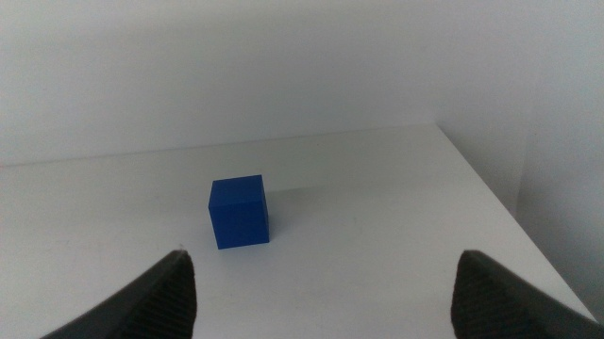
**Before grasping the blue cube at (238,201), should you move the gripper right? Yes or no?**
no

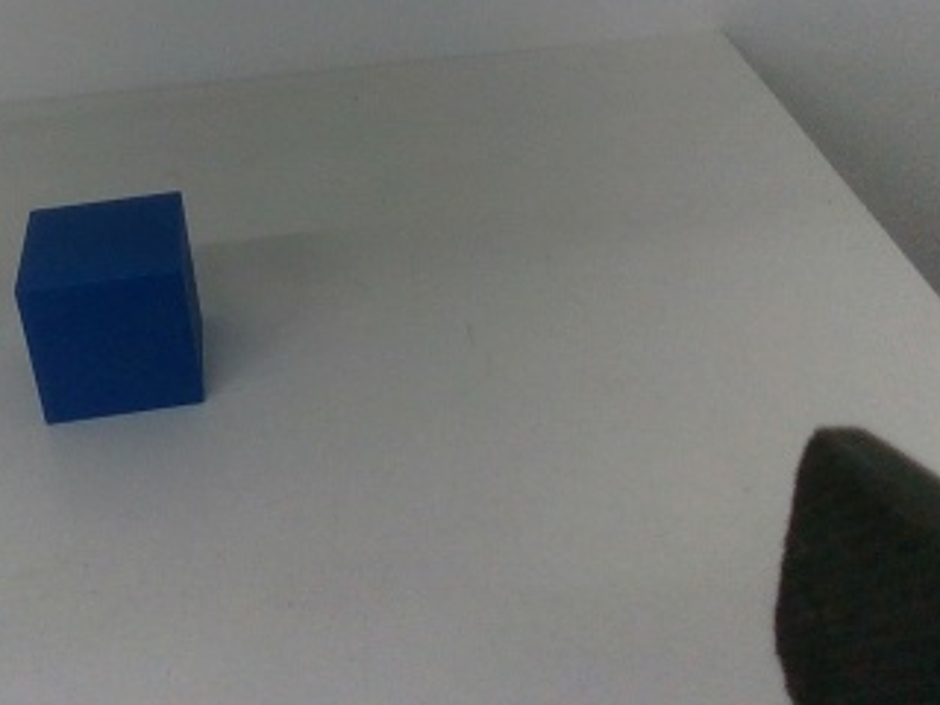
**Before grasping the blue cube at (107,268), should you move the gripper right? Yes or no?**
no

